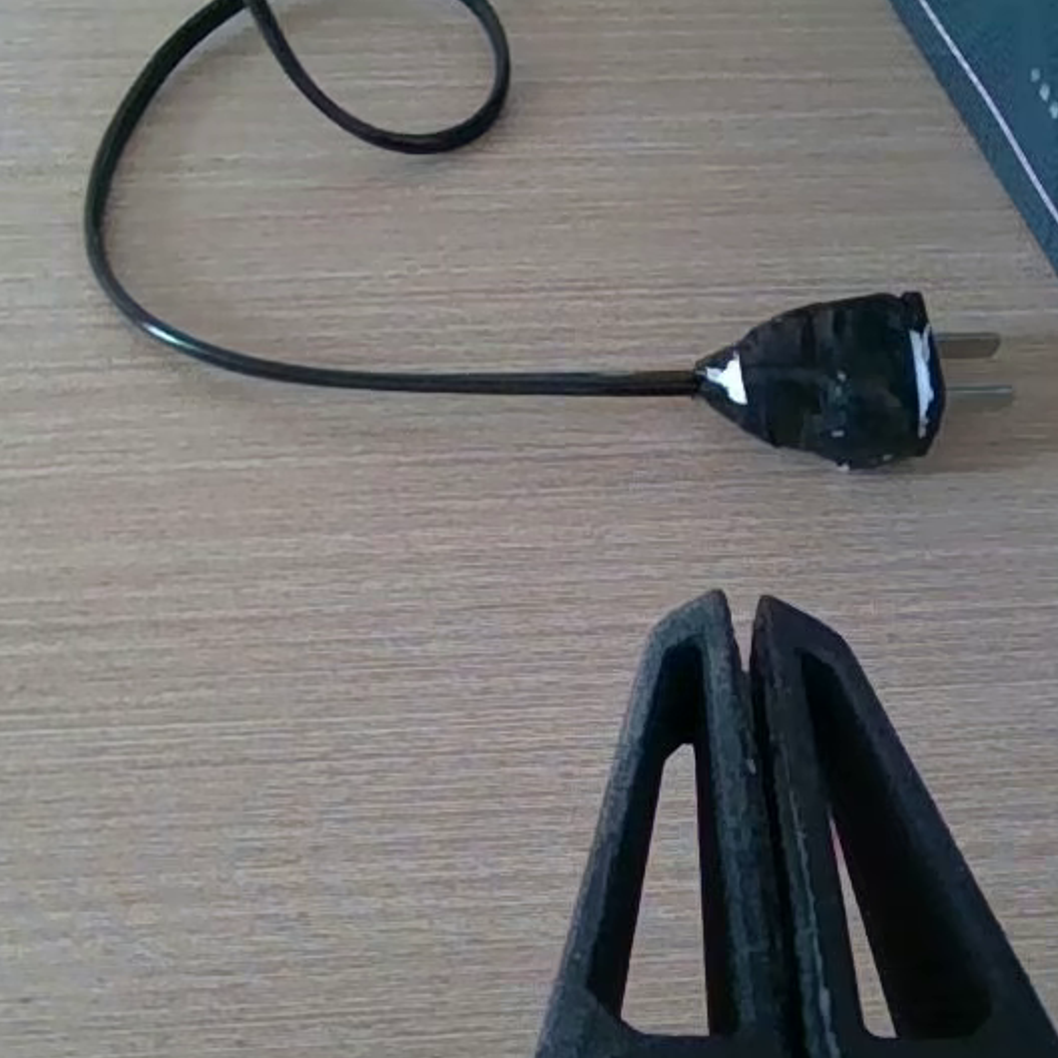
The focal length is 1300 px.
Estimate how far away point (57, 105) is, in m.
0.272
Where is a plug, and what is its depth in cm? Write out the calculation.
Position in the image: (830, 385)
Edges: (836, 301), (869, 467)
Size in pixels = sqrt((869 - 836)^2 + (467 - 301)^2) = 169 px
Real size ≈ 3.0 cm
Depth = focal length * real size / size in pixels = 1300 * 3.0 / 169 = 23.1 cm
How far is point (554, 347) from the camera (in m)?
0.252
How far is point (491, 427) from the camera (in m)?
0.245
